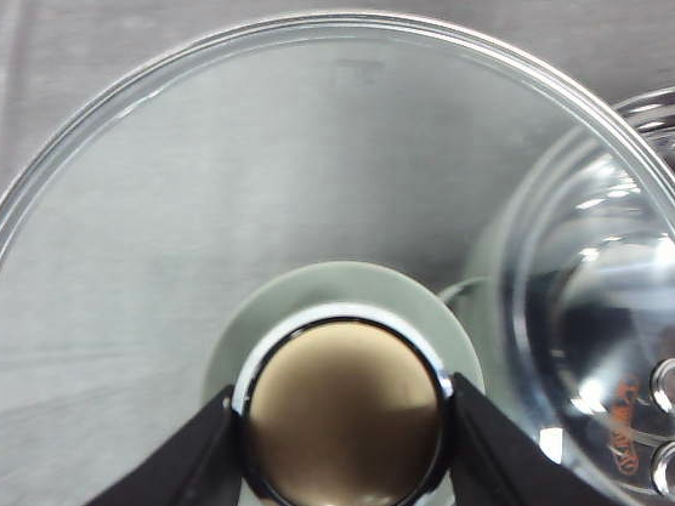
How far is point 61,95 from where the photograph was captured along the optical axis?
1.629 ft

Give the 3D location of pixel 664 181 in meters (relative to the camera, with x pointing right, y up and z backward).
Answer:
(0.105, 0.023, -0.175)

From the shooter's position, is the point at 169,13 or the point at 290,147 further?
the point at 169,13

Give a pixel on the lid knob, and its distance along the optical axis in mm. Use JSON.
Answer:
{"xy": [344, 426], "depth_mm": 108}

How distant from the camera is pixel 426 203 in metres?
0.43

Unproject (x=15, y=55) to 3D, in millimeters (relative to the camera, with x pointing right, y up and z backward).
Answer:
(-292, 180, -514)

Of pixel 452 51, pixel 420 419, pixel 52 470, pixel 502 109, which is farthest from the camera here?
pixel 502 109

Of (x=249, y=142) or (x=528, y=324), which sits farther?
(x=249, y=142)

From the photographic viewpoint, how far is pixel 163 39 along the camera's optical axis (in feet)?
1.65

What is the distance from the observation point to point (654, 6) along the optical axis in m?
0.46

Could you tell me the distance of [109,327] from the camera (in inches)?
17.13

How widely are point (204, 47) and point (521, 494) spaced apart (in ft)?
0.49

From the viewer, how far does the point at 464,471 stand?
10.6 cm

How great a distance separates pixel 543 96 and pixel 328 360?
0.402ft

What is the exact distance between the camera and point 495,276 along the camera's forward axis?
0.966 feet

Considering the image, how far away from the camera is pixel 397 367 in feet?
0.36

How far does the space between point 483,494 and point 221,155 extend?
409 mm

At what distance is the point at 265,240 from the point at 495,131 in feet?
0.68
